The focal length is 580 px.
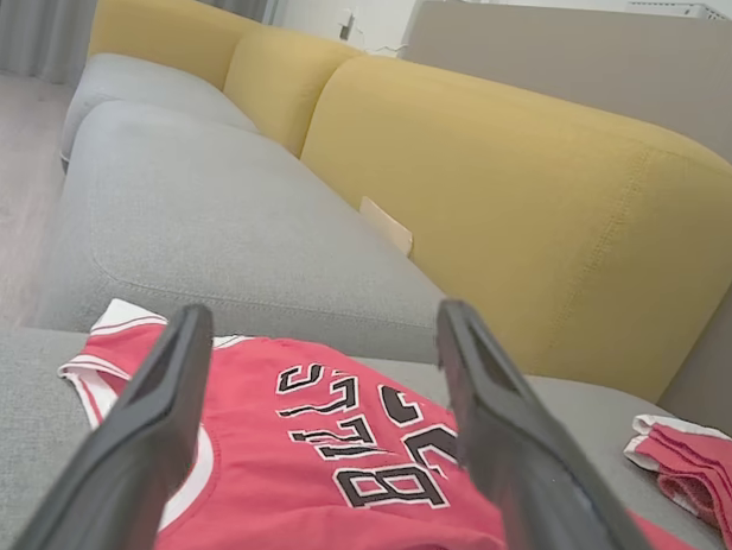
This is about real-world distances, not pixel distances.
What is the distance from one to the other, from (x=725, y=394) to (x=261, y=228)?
0.738 metres

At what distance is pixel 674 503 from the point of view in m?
0.486

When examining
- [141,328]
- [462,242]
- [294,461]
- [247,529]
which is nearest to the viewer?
[247,529]

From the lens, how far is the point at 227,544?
26.7 centimetres

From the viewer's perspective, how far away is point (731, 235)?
84.7 centimetres

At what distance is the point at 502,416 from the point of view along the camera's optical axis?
0.078 metres

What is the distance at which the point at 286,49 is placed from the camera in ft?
6.494

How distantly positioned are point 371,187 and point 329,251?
480mm

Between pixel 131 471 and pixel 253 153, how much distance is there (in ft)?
4.264

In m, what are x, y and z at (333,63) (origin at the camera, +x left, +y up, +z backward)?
(0.095, 0.628, -1.712)

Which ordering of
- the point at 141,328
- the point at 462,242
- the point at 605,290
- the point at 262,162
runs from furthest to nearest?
1. the point at 262,162
2. the point at 462,242
3. the point at 605,290
4. the point at 141,328

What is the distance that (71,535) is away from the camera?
0.060 meters

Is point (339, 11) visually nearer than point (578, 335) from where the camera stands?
No

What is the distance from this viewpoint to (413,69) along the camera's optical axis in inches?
52.78

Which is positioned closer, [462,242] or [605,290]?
[605,290]

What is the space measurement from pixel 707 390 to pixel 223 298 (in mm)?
759

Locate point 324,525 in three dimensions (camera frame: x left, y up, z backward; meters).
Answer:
(0.021, -0.129, -0.298)

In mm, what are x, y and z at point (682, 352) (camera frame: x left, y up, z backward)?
(-487, -119, -924)

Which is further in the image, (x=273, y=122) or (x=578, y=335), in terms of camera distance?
(x=273, y=122)

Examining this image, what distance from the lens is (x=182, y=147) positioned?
1.129 m

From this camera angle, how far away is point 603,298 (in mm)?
805

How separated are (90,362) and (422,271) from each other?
2.477 ft
